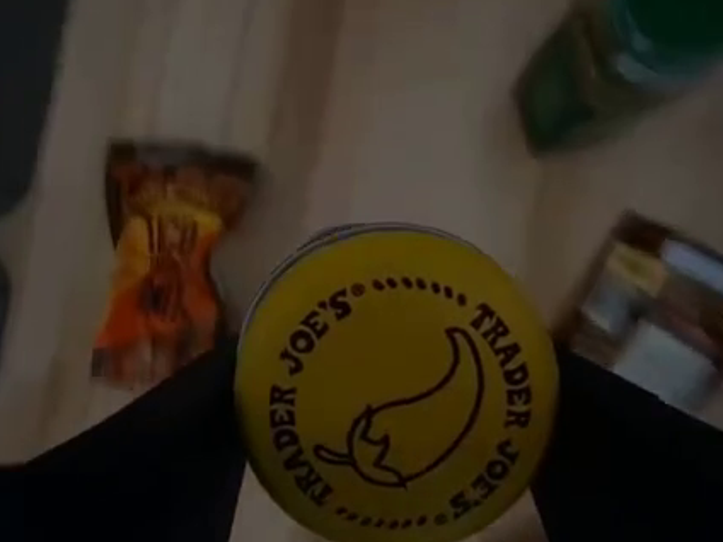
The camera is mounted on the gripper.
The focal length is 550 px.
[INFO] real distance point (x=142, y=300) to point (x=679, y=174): 27 centimeters.
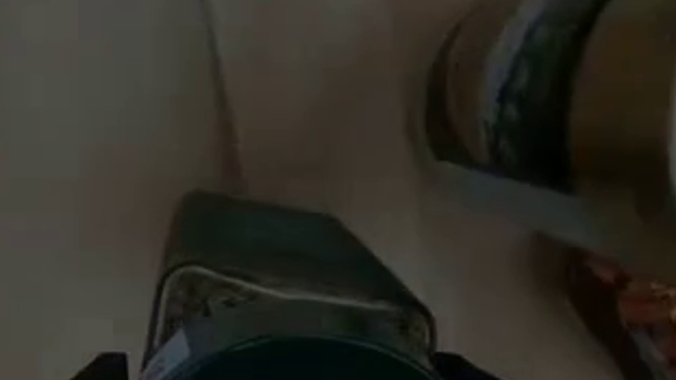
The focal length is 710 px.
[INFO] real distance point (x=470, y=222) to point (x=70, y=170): 11 centimeters.
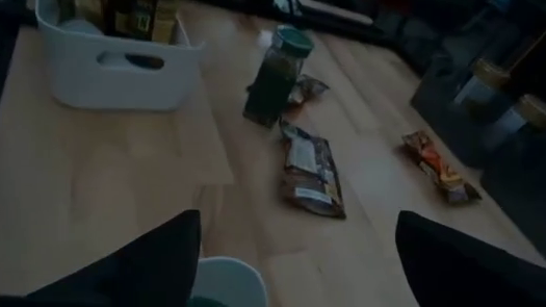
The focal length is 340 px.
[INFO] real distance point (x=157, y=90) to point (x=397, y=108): 42 centimeters.
